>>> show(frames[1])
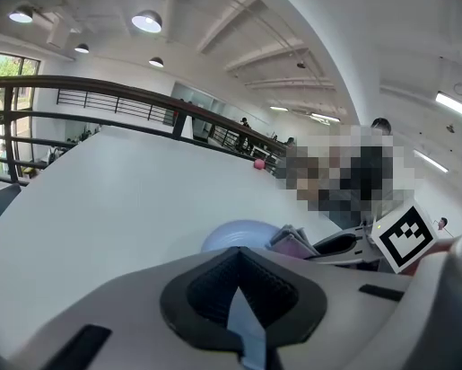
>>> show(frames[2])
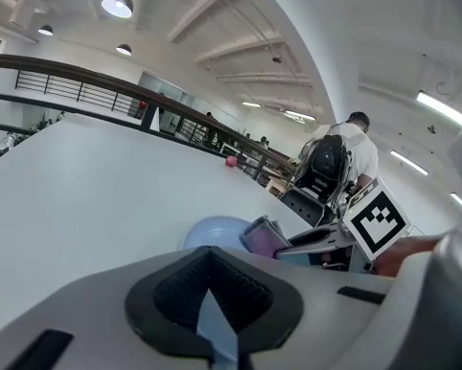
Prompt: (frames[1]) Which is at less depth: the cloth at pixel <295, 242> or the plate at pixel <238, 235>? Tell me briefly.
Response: the cloth

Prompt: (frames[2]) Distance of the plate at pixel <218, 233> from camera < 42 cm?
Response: Yes.

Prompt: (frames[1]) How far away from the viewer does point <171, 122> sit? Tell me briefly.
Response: The camera is 580 cm from point <171, 122>.

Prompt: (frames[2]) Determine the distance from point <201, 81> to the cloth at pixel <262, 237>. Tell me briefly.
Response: 705 cm or so.

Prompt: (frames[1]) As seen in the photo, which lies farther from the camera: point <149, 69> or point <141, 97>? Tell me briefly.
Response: I think point <149, 69>.

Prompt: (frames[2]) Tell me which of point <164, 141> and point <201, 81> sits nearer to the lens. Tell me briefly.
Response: Looks like point <164, 141>.

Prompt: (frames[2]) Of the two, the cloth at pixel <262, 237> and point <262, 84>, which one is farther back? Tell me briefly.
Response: Looks like point <262, 84>.

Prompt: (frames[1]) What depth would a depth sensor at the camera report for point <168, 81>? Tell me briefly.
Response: I'd say 452 cm.

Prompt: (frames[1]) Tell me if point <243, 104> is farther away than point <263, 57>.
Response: Yes.

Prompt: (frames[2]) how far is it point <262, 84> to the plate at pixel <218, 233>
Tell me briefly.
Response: Roughly 610 cm.

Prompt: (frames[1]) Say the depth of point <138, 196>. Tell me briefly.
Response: It's roughly 26 cm from the lens.

